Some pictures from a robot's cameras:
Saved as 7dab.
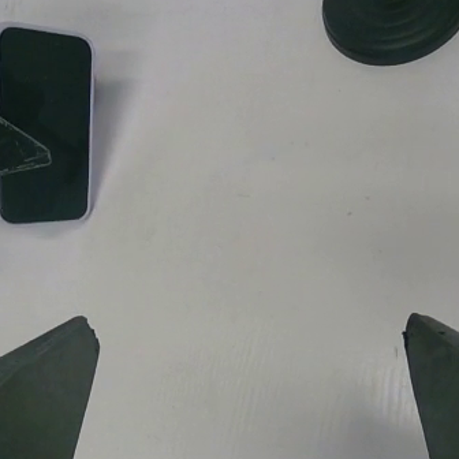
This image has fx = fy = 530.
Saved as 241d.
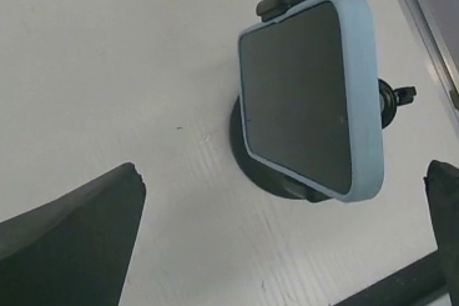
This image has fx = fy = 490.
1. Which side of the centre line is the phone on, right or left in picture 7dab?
left
